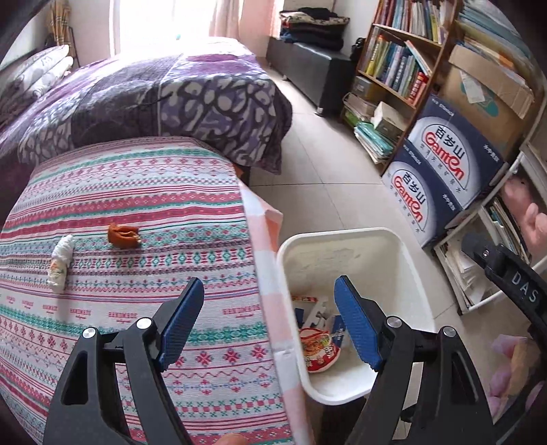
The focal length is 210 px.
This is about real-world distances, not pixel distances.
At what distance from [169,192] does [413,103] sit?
2.851ft

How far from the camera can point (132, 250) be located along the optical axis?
0.227m

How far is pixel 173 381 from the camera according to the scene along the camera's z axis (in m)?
0.155

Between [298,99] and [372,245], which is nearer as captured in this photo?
[372,245]

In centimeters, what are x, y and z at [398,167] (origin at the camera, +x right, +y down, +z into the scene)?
(52.6, -24.3, 72.0)

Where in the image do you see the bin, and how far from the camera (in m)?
[415,274], 0.272 m

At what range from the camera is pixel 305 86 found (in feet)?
3.682

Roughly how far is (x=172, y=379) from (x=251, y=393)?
82 millimetres

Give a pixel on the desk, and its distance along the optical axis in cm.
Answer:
(143, 192), 27.6 cm

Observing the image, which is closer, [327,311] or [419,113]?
[327,311]

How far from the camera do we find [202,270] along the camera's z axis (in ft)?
0.759

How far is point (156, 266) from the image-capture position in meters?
0.223

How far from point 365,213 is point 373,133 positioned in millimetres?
398

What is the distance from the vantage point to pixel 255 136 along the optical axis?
1.443 feet

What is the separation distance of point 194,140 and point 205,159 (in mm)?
90

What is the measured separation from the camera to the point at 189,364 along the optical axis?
0.558 ft

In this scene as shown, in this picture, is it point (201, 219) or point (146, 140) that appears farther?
point (146, 140)

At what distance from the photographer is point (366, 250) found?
0.346 m

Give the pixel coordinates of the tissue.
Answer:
(60, 261)

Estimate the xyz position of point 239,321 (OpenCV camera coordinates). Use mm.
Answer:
(-32, 100, 205)
